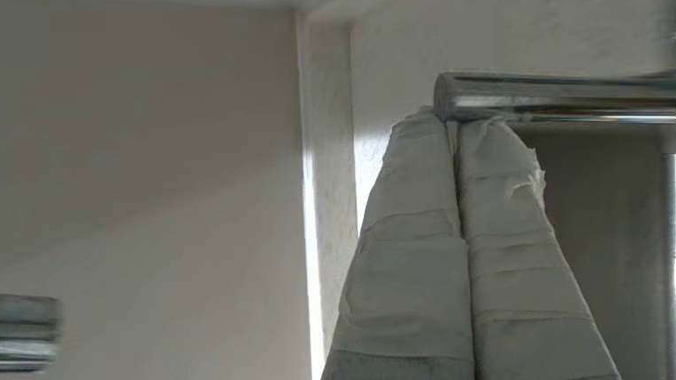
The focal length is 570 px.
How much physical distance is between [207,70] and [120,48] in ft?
0.227

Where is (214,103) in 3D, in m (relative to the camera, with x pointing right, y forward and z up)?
(-0.105, 0.501, 0.074)

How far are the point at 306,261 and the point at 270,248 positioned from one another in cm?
3.5

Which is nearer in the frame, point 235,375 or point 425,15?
point 425,15

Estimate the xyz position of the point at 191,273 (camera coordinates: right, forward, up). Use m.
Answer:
(-0.123, 0.503, -0.071)

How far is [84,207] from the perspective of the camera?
1.541 feet

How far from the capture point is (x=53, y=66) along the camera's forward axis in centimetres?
45.5

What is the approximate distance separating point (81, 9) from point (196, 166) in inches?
5.96

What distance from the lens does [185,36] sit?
48.8 centimetres

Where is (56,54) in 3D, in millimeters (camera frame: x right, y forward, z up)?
(-216, 455, 104)

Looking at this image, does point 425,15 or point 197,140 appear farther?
point 197,140

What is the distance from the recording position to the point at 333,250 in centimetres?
53.2

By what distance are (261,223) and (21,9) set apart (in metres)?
0.251

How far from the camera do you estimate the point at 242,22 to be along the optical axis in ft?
1.650

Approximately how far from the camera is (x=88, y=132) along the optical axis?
466 millimetres

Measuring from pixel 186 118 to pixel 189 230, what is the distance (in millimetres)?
94

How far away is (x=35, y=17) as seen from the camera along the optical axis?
45.0 centimetres

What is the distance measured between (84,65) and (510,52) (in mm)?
337

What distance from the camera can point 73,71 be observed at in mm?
460

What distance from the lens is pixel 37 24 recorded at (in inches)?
17.74
